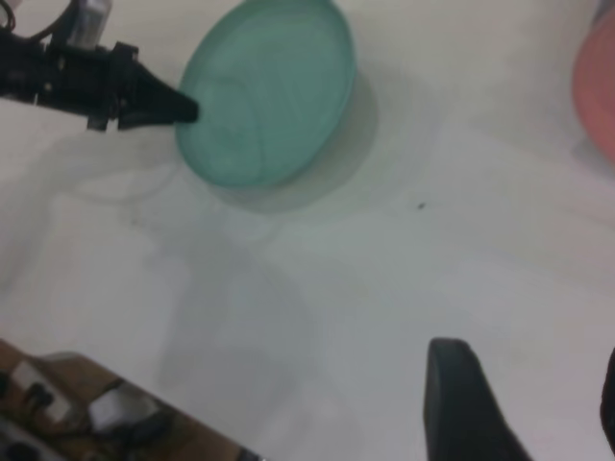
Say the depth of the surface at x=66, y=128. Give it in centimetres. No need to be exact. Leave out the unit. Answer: 71
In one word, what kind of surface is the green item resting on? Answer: Table
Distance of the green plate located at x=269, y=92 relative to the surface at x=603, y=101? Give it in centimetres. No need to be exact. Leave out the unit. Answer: 30
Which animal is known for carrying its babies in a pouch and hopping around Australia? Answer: The kangaroo
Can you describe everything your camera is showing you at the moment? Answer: I'm looking down at a pale, lightly marked surface with a green plate near the top and part of a reddish round object at the right edge. A black robotic gripper reaches in from the upper left, touching or nearly touching the plate, and dark fingers, probably my own, show at the lower right. In the lower left corner, past the edge of the surface, there is a blurry brown area with some pale and dark items.
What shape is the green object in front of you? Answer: It is round, though it looks like an oval from this angle.
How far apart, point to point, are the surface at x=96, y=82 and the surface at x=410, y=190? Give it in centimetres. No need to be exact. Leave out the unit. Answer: 28
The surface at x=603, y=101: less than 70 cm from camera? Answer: yes
